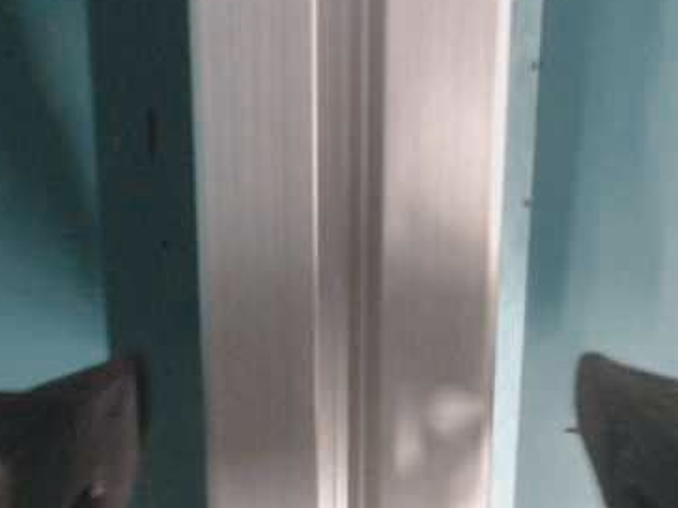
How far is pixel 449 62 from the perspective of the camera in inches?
4.67

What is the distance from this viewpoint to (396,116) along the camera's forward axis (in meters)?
0.120

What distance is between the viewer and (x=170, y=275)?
0.609 ft

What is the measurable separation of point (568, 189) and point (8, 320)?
0.294 ft

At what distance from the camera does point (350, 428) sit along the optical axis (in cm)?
13.2

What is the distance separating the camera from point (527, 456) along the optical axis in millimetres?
192

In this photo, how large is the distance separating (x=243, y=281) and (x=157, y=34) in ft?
0.213

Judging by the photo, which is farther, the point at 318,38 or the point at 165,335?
the point at 165,335

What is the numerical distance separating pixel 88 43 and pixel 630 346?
0.311 ft

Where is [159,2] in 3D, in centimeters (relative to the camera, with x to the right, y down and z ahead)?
(-2.6, -3.7, 17.6)

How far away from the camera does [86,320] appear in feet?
0.617

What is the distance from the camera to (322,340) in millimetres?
128

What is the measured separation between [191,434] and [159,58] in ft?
0.196

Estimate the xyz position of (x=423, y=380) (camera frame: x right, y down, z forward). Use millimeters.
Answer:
(9, 13, 126)

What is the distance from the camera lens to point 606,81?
17.6cm

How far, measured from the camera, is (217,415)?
0.421 ft

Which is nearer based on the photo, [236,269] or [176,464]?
[236,269]

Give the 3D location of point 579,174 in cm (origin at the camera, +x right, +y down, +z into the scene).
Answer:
(3.6, -1.2, 18.0)

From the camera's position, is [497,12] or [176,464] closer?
[497,12]

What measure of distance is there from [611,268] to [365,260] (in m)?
0.069

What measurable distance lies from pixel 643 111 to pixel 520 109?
0.061ft
